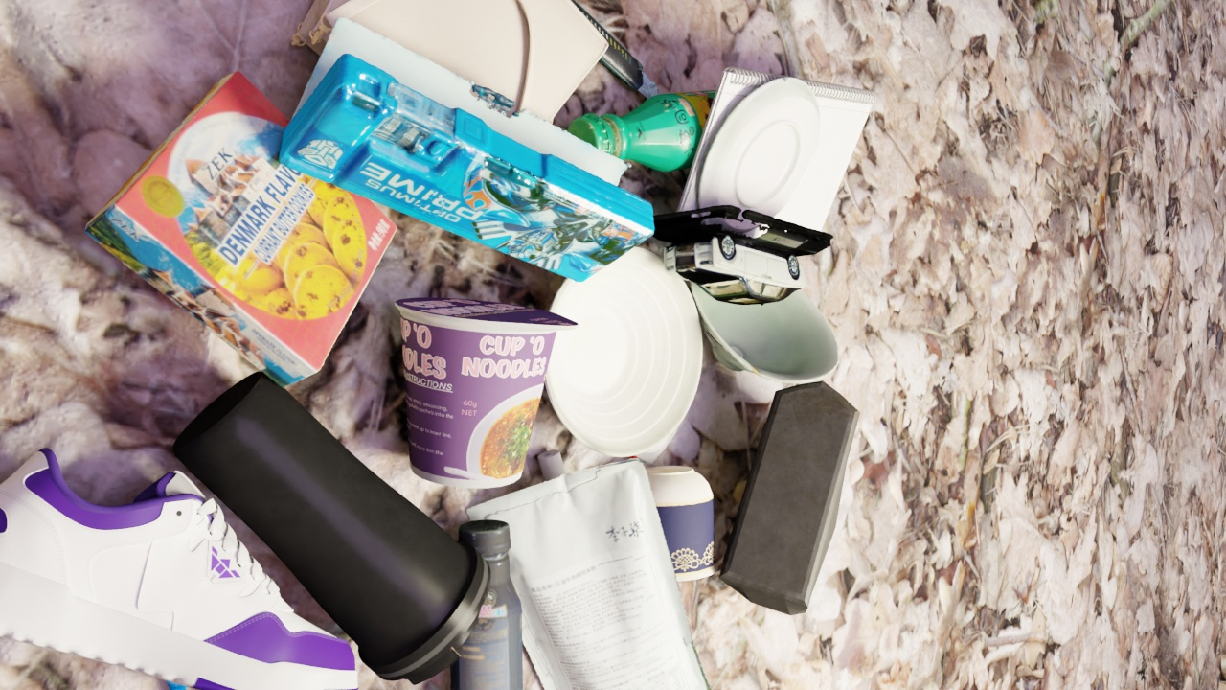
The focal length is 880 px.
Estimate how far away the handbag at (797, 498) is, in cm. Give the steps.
Endpoints: (826, 383), (761, 606)
True span ≈ 22.9 cm
Span in the image = sqrt((826 - 761)^2 + (606 - 383)^2) = 232 px
Distance from the camera = focal length * true span / span in the image = 880 * 22.9 / 232 = 86.9 cm
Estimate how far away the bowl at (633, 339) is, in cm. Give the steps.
Endpoints: (637, 247), (637, 457)
True span ≈ 18.0 cm
Span in the image = 457 - 247 = 210 px
Distance from the camera = focal length * true span / span in the image = 880 * 18.0 / 210 = 75.4 cm
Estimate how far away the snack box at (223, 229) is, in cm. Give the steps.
Endpoints: (149, 157), (341, 332)
True span ≈ 16.2 cm
Span in the image = sqrt((341 - 149)^2 + (332 - 157)^2) = 260 px
Distance from the camera = focal length * true span / span in the image = 880 * 16.2 / 260 = 54.8 cm
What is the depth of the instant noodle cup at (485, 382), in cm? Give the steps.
Endpoints: (485, 301), (485, 488)
True span ≈ 13.6 cm
Span in the image = 488 - 301 = 187 px
Distance from the camera = focal length * true span / span in the image = 880 * 13.6 / 187 = 64.0 cm
